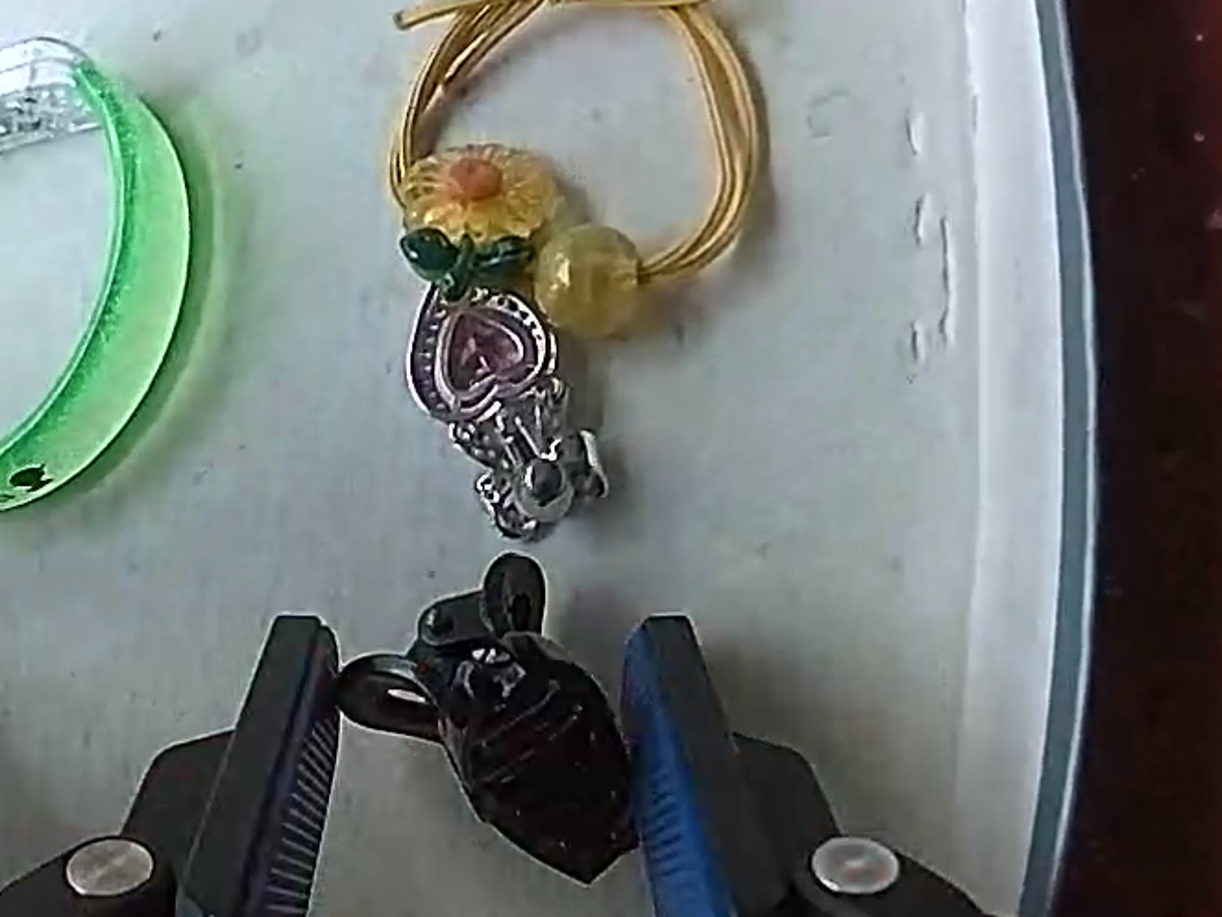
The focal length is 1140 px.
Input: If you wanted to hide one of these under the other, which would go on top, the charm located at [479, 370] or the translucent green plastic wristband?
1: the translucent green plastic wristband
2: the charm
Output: 1
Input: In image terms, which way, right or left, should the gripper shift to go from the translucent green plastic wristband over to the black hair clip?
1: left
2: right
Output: 2
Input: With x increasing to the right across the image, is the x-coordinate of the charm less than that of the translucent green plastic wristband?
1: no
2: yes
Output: 1
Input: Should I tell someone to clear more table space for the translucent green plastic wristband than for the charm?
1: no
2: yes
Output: 2
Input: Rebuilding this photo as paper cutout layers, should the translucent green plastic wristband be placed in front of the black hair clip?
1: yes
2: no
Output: 2
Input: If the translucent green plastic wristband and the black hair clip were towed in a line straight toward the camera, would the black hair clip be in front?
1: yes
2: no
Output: 1
